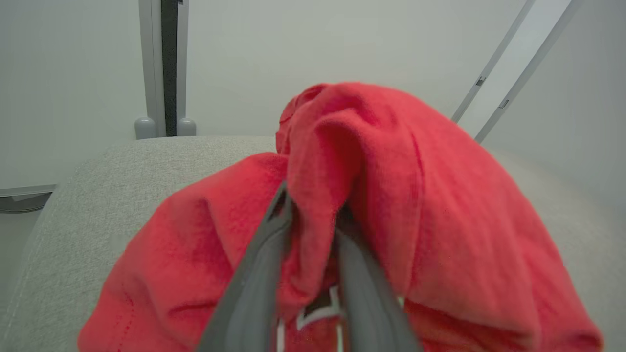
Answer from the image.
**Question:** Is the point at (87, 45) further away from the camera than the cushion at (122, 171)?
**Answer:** Yes.

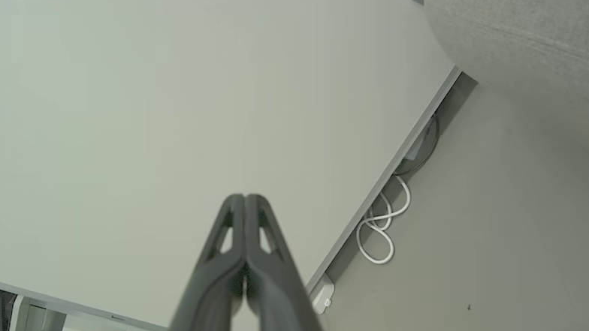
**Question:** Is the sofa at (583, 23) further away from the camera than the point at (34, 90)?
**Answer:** No.

